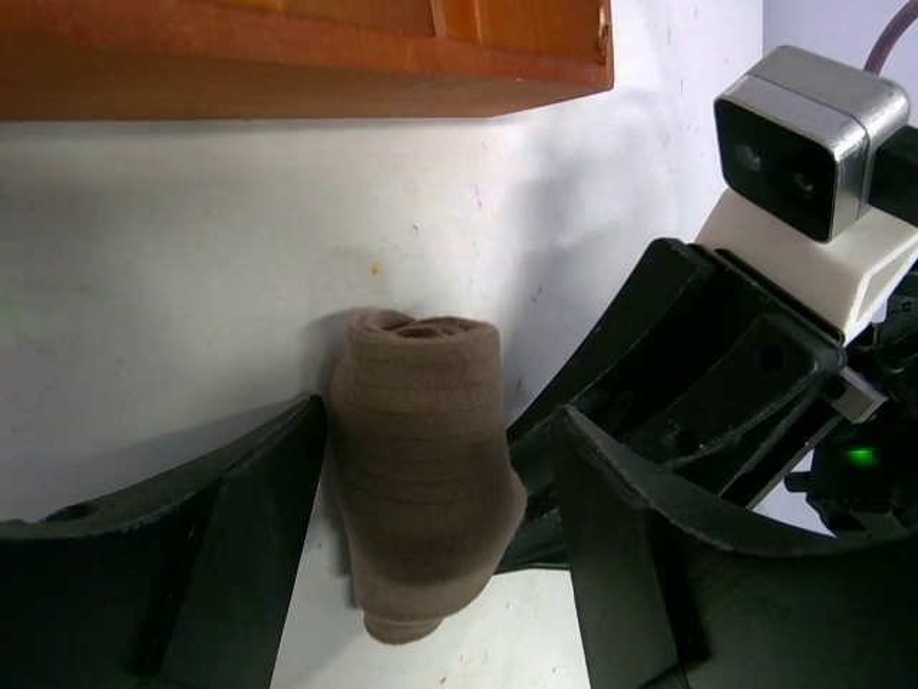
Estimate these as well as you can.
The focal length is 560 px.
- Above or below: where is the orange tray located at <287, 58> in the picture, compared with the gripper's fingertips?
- above
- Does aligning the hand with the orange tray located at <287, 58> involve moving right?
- nope
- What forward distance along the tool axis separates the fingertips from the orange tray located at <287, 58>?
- ~6mm
